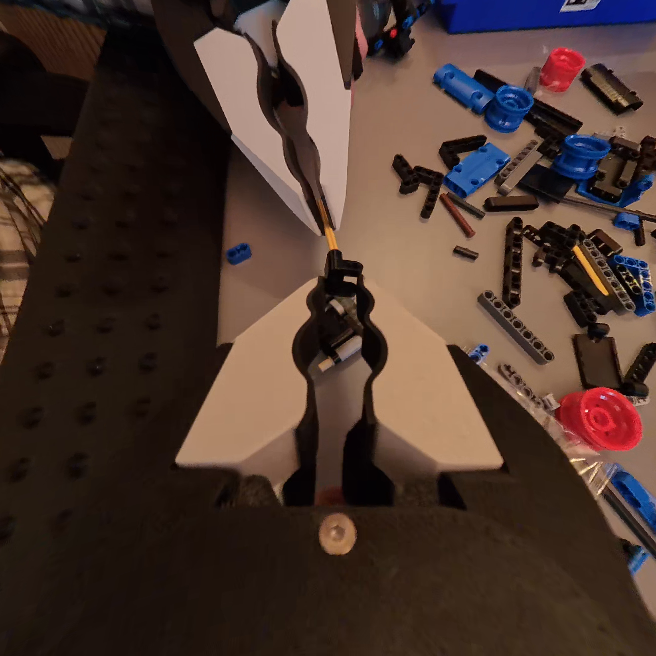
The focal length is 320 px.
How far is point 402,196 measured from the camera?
0.23 m

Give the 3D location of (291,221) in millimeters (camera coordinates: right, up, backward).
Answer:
(-25, 75, -219)

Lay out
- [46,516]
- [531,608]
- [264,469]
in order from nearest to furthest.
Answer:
[531,608]
[264,469]
[46,516]

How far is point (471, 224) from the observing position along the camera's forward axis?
8.79 inches

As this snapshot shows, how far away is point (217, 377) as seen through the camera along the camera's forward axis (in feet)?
0.28

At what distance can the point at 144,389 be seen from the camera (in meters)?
0.16

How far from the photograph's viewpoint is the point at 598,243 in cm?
21.7

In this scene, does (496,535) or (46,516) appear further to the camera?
(46,516)

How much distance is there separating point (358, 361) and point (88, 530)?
14.3cm

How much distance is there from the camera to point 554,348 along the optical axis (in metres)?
0.19

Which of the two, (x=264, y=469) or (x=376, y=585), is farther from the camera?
(x=264, y=469)

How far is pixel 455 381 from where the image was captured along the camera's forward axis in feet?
0.27

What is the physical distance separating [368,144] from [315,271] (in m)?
0.12

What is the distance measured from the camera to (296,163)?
0.534 ft

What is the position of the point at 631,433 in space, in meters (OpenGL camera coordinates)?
(0.153, -0.053, -0.159)

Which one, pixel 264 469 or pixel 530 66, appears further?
pixel 530 66

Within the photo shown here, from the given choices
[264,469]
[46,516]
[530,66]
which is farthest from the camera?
[530,66]

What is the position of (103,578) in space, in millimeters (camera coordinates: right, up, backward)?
(-32, -36, -50)

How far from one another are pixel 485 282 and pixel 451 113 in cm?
16.5

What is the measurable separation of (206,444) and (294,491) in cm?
11.1

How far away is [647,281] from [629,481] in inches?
5.09

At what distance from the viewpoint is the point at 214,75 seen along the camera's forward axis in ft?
0.48

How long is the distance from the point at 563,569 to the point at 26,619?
18.1 centimetres
